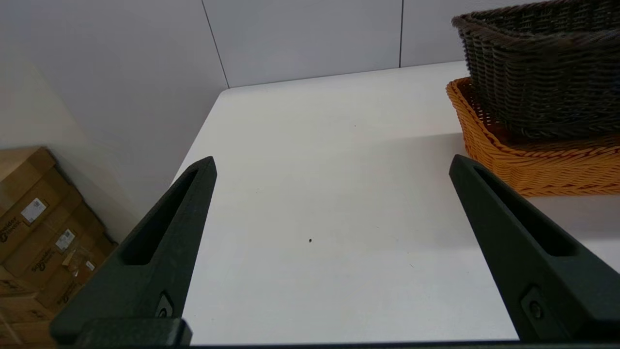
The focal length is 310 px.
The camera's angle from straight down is 50 degrees.
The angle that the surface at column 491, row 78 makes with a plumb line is 20 degrees.
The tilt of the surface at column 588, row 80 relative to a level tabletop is 81 degrees.
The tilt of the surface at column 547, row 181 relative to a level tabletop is 68 degrees.
